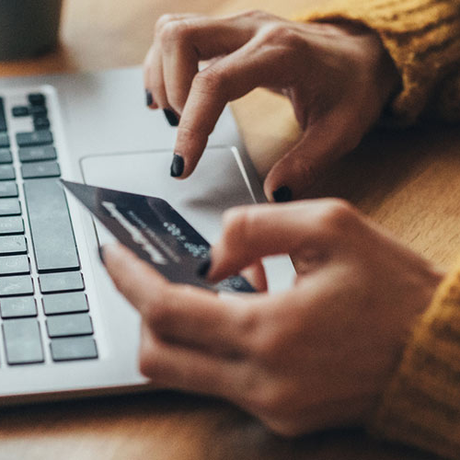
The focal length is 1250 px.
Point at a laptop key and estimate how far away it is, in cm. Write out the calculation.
Position in the image: (51, 225)
Opposite edges: (39, 180), (61, 269)
Size in pixels = sqrt((61 - 39)^2 + (269 - 180)^2) = 92 px
Physical size ≈ 4.3 cm
Depth = focal length * physical size / size in pixels = 1250 * 4.3 / 92 = 58.4 cm
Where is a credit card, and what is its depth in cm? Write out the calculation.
Position in the image: (154, 235)
Opposite edges: (63, 180), (256, 291)
Size in pixels = sqrt((256 - 63)^2 + (291 - 180)^2) = 223 px
Physical size ≈ 10.0 cm
Depth = focal length * physical size / size in pixels = 1250 * 10.0 / 223 = 56.1 cm
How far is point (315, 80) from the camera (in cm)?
67.9
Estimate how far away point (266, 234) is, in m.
0.489
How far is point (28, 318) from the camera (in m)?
0.524
